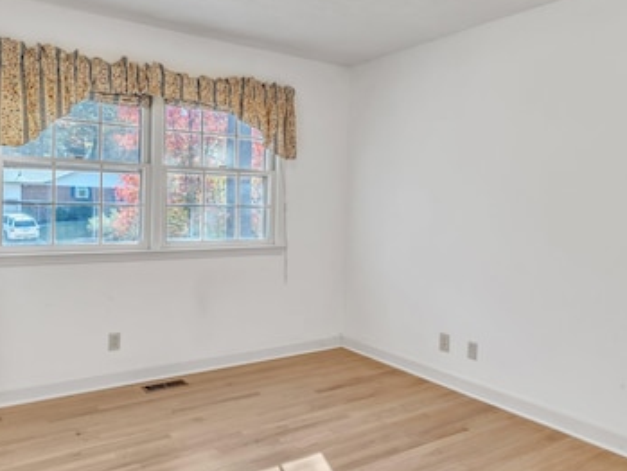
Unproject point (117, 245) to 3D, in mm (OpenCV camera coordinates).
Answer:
(-1377, 64, 3738)

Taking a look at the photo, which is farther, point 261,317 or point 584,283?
point 261,317

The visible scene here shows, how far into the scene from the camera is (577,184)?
312 cm

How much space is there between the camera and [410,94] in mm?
4186

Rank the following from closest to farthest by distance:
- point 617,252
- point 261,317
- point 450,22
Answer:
point 617,252 < point 450,22 < point 261,317

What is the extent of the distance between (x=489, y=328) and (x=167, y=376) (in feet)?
7.53

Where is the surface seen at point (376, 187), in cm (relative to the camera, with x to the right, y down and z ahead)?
(53, -41, 453)

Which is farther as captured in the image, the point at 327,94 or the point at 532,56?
the point at 327,94

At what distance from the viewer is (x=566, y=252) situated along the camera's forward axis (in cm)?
319

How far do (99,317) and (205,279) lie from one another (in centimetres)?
81

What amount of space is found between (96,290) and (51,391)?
69cm

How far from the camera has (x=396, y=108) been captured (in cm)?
432

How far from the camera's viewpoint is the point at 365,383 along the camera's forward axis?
154 inches

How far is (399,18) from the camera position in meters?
3.50

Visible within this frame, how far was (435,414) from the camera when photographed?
3.39 metres

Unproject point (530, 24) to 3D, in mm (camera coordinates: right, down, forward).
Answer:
(1355, -1323, 3318)

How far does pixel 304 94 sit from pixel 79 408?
9.56 feet

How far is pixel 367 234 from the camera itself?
4639mm

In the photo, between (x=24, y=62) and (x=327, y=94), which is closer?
(x=24, y=62)

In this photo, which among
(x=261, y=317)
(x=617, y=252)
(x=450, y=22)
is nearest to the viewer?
(x=617, y=252)

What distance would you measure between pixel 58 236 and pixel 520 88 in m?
3.14

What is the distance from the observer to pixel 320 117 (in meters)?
4.65

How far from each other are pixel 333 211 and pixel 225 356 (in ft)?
5.12
